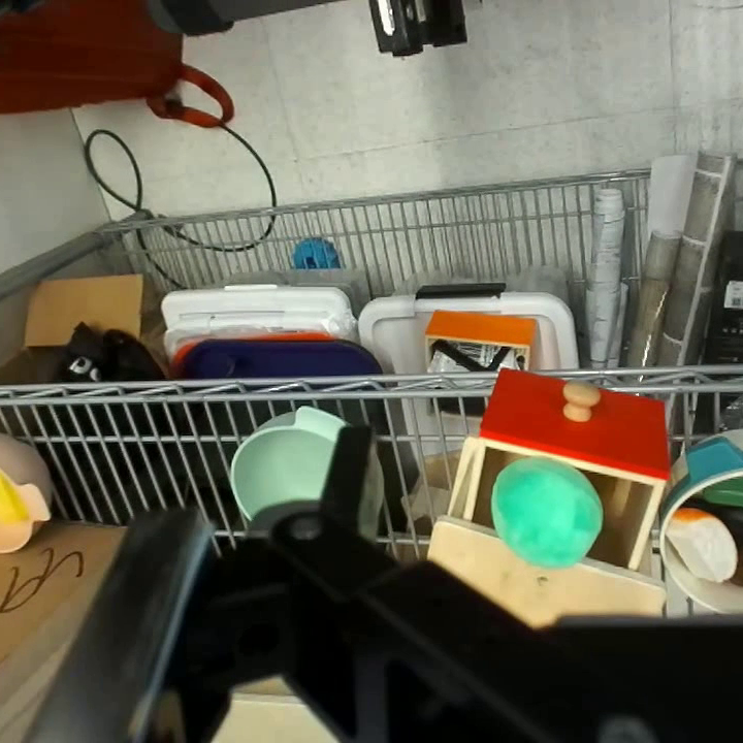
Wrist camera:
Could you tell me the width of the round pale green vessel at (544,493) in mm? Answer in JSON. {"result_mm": 65}
